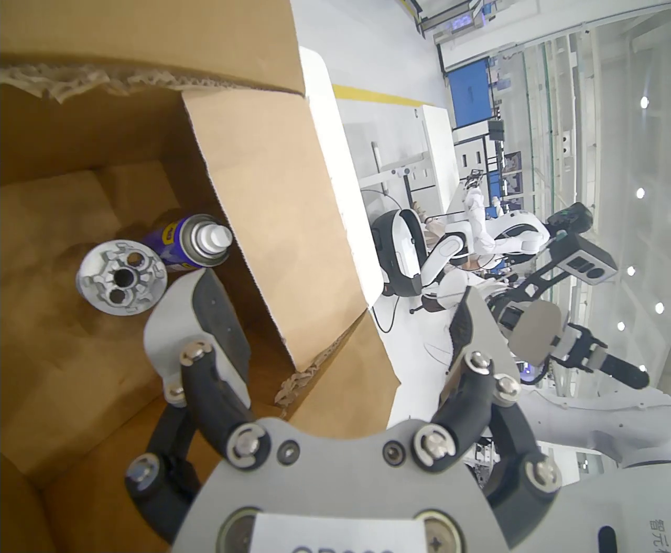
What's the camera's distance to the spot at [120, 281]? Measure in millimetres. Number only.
184
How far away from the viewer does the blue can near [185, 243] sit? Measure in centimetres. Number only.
19.1
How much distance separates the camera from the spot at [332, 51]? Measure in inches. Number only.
73.4
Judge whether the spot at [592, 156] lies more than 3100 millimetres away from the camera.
Yes
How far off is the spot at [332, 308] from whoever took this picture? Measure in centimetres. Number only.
25.8
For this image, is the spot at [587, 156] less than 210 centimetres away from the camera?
No
